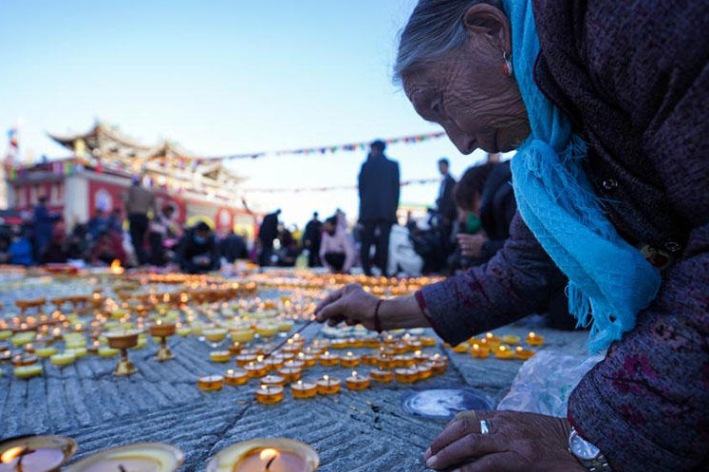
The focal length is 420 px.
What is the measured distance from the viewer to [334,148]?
15.0 metres

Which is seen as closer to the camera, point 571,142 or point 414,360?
point 571,142

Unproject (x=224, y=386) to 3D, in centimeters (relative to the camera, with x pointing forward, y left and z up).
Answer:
(191, 59, -68)

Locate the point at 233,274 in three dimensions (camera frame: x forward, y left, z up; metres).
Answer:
(9.40, 2.70, -0.87)

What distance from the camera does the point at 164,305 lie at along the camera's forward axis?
4168 mm

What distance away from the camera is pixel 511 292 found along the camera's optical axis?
57.4 inches

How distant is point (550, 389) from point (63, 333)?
3088mm

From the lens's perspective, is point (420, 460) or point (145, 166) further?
point (145, 166)

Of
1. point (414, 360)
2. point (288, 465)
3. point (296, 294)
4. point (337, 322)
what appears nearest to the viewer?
point (288, 465)

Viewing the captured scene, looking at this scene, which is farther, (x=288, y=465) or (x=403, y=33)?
(x=403, y=33)

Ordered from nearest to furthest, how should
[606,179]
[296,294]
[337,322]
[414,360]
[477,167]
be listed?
[606,179]
[337,322]
[414,360]
[477,167]
[296,294]

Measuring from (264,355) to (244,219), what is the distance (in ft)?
115

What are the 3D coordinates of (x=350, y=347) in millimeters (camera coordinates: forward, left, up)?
(2668, 24, -704)

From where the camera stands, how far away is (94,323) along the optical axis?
10.7 feet

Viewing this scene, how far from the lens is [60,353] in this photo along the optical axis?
2.36 m

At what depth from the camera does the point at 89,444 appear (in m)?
1.31

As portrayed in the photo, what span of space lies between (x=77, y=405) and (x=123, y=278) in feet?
22.5

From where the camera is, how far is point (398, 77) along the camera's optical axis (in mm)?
1341

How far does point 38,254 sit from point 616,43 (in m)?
17.0

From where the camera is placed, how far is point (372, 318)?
1630mm

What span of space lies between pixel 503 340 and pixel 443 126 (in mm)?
1900

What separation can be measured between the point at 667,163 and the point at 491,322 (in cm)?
84

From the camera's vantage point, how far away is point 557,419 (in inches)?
41.2
